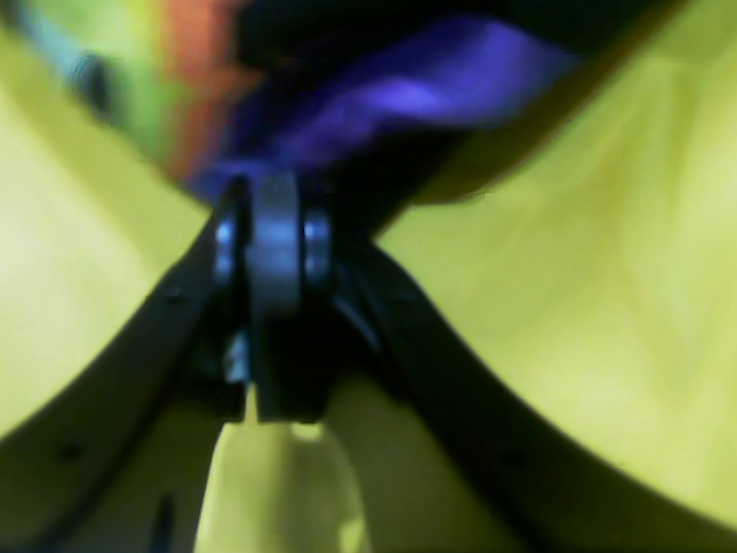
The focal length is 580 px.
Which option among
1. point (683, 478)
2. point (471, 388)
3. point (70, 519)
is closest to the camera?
point (70, 519)

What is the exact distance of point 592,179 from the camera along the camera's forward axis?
15.1cm

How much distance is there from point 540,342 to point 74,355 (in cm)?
11.9

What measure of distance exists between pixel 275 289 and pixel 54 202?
9.3 cm

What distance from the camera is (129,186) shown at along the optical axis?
148mm

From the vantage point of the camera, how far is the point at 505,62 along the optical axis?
133 millimetres

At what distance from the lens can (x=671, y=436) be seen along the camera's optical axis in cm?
14.8

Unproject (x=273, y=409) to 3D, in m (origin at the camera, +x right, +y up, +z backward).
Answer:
(-0.017, -0.023, -0.100)

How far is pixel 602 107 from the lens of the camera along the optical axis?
0.491 ft

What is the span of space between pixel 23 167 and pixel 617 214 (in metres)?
0.155

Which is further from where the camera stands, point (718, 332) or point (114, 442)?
point (718, 332)

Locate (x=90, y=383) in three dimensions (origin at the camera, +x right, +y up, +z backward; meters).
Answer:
(-0.032, -0.012, -0.063)

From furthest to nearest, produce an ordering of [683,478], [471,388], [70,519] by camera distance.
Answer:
[683,478], [471,388], [70,519]

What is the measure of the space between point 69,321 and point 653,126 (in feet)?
0.512

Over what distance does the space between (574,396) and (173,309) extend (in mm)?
104

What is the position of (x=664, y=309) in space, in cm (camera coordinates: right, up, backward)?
(6.8, -0.7, -14.8)

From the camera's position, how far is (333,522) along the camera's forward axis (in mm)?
148

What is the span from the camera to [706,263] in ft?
0.486

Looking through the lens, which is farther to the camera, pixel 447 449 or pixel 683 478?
pixel 683 478

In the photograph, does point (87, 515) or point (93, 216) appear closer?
point (87, 515)

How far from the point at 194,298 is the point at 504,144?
0.305 ft

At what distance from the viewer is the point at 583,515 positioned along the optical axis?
0.176 feet

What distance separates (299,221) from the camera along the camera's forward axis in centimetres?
9.3
